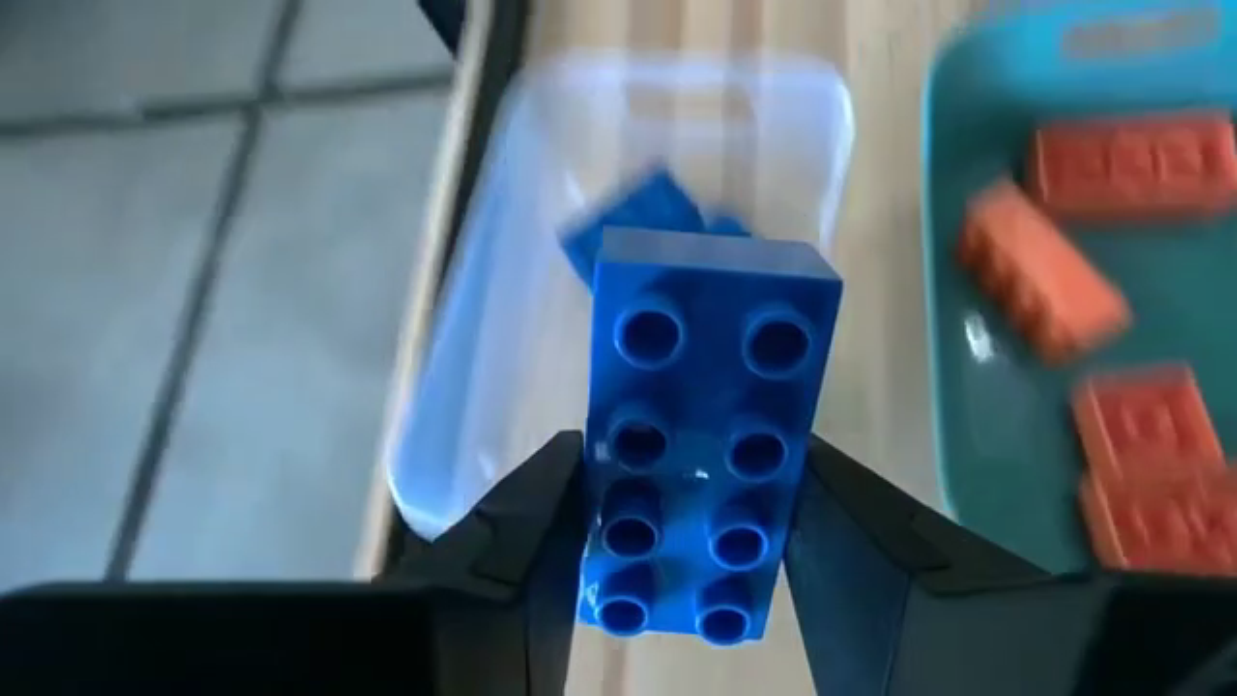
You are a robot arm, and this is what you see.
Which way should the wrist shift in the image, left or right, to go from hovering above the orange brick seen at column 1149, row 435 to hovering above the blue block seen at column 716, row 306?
Left.
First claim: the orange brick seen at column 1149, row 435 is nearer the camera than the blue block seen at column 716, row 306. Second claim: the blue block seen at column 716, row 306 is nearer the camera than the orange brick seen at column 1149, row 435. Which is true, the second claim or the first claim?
The second claim.
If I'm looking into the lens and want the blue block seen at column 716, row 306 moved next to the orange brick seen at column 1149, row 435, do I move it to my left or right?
Left.
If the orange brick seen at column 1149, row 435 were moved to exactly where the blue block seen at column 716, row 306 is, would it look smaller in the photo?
No.
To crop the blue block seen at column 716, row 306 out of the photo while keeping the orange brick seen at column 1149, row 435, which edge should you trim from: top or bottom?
Top.
